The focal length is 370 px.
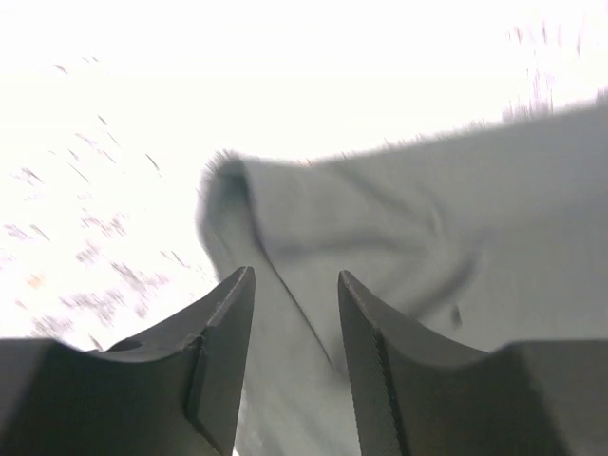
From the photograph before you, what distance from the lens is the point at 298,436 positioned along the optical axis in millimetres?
274

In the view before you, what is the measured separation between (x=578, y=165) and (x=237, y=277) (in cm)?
34.6

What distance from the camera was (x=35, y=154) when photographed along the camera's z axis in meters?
0.245

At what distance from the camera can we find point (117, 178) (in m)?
0.255

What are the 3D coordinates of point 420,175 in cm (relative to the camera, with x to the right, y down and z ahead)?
(9.9, -4.5, 29.8)

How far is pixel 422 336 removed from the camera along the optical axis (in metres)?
0.080

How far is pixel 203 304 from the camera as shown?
0.335ft

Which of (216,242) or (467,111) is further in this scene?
(467,111)

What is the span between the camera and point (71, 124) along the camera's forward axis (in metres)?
0.250

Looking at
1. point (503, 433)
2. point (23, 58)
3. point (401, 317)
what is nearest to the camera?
point (503, 433)

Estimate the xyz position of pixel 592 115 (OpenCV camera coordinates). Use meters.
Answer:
(0.268, -0.105, 0.333)

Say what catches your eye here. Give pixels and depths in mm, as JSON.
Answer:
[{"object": "grey cloth", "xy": [400, 228], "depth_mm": 293}]

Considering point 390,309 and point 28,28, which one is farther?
point 28,28

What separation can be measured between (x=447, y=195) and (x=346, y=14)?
0.165 m

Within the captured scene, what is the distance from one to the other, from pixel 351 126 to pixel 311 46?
0.227 ft

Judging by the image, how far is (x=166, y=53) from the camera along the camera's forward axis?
0.865ft

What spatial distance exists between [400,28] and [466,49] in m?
0.062

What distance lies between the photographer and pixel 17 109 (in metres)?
0.244
